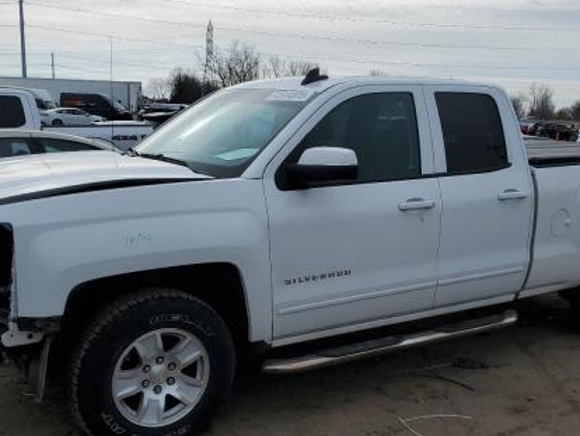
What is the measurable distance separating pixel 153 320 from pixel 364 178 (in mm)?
1575

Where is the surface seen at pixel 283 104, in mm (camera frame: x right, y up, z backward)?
(-38, 701, -4571)

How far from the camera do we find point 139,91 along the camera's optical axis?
62.7 m

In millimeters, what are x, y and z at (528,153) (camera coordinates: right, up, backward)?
(1940, 522, -5921)

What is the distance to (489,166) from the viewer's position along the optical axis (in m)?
5.05

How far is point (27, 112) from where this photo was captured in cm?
1024

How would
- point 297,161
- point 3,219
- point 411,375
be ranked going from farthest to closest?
point 411,375, point 297,161, point 3,219

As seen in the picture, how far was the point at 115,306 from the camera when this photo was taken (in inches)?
146

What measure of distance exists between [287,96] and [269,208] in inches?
37.0

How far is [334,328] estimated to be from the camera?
4450 millimetres

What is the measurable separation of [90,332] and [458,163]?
8.67 feet

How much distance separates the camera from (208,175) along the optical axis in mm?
4107

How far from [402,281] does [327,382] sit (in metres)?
0.96

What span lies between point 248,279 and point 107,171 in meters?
0.96

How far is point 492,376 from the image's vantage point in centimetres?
518

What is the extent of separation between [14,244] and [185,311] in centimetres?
93

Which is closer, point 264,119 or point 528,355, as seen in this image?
point 264,119

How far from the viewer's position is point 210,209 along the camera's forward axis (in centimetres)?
388

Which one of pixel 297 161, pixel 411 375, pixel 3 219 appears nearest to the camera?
pixel 3 219

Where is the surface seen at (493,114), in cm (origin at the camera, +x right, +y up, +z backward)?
(145, 74, -522)

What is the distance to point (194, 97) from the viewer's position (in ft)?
208

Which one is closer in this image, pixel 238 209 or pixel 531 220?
pixel 238 209
